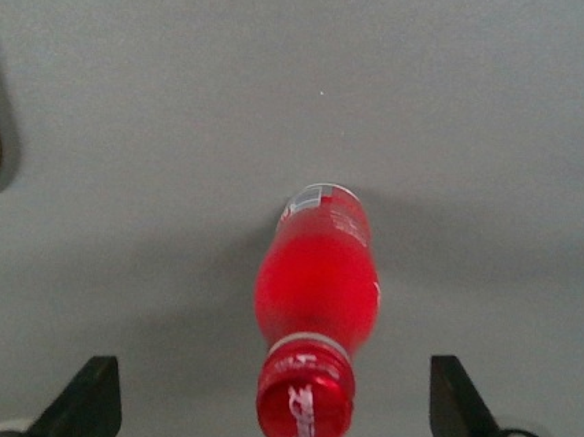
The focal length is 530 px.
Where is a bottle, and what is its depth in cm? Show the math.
Location: (315, 300)
Edges: (257, 319), (374, 319)
Apparent span = 374 - 257 = 117 px
Real span ≈ 4.3 cm
Depth = focal length × real span / apparent span = 530 × 4.3 / 117 = 19.5 cm
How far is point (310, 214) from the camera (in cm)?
24.7
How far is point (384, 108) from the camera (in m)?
0.30
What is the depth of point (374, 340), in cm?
33.1
